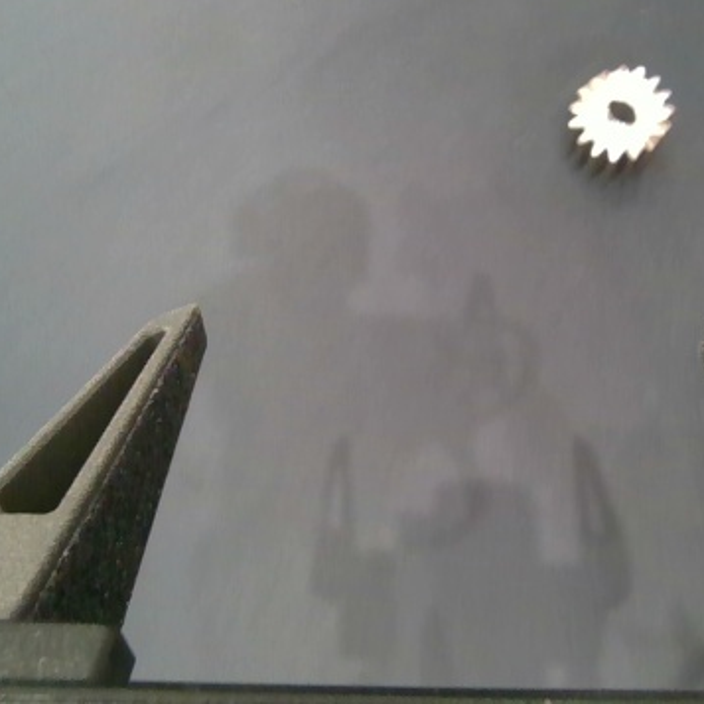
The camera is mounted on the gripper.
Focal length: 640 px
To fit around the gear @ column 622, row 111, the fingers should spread 4.4 centimeters.
